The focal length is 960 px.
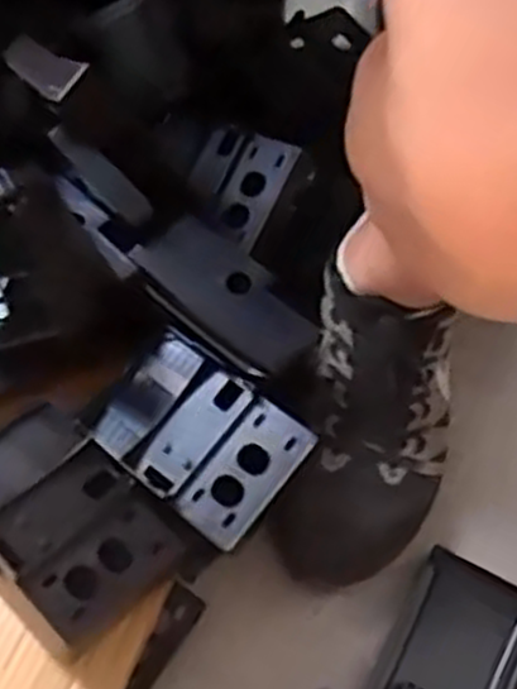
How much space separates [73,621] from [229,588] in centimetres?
16.8

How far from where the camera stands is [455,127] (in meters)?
0.241

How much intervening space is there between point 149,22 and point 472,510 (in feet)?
1.395

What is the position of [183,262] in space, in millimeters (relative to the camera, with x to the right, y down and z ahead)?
(-47, -52, 602)

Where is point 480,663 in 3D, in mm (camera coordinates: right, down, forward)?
(144, 207, 631)

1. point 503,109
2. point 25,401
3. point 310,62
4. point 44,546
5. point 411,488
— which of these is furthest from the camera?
point 310,62

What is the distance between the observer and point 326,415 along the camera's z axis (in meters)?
0.626

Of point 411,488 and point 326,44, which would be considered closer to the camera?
point 411,488

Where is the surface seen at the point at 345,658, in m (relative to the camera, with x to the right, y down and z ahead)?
(0.058, 0.209, 0.642)

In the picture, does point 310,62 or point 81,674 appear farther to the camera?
point 310,62

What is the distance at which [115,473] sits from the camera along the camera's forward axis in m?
0.551

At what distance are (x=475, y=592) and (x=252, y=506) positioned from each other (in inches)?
7.42

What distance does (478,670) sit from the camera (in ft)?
2.064

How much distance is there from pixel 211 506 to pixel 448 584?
191 millimetres

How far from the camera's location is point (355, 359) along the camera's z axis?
61.5 cm

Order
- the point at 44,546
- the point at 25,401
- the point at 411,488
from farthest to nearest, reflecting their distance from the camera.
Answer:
the point at 411,488
the point at 25,401
the point at 44,546

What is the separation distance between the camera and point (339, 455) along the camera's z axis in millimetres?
616

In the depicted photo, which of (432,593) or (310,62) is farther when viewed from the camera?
(310,62)

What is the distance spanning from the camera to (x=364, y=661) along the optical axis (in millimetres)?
642

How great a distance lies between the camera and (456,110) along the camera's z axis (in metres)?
0.238

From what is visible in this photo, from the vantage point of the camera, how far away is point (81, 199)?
1.992ft

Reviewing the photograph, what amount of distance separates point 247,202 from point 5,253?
0.529 feet

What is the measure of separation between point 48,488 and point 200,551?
0.100 metres
